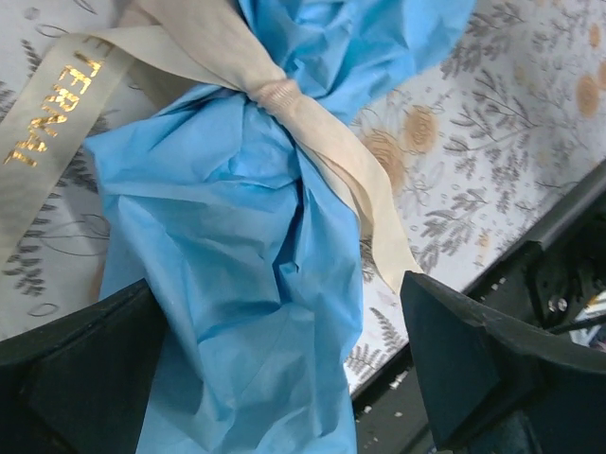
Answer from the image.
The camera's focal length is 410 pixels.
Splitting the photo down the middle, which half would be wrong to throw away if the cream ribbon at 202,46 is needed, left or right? Left
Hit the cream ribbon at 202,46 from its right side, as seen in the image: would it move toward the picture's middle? No
